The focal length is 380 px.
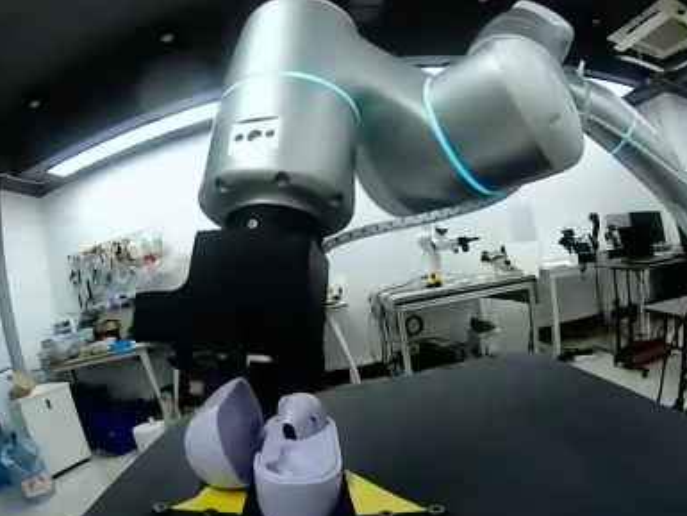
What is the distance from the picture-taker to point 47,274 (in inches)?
116.53

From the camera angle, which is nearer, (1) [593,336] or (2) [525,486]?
(2) [525,486]

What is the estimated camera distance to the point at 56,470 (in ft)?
5.52

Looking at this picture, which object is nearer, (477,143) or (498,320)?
(477,143)

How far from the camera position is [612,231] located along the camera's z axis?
265.2cm

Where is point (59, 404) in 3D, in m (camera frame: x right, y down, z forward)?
(-1.957, 0.922, 1.909)

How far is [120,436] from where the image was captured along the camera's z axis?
6.932 feet

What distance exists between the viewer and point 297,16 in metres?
0.23

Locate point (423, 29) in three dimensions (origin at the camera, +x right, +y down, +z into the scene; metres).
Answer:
(0.729, -2.020, 2.801)

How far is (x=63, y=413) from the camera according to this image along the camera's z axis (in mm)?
1913

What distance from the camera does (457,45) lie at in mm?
2824

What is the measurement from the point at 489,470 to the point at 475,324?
110.86 inches

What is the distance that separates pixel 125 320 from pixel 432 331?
2701 mm

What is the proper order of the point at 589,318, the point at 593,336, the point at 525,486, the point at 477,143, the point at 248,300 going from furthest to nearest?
the point at 589,318 > the point at 593,336 > the point at 525,486 > the point at 477,143 > the point at 248,300

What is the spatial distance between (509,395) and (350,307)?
256.8 cm

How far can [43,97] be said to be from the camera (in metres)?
2.50

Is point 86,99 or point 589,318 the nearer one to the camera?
point 86,99

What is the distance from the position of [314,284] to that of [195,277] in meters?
0.06

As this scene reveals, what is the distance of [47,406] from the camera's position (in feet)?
5.95

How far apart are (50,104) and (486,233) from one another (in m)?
4.17

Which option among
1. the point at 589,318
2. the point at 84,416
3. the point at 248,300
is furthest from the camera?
the point at 589,318

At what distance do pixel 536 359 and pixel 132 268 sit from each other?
3.27 metres

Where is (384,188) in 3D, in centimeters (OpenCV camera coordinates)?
(3.1, -5.3, 28.1)
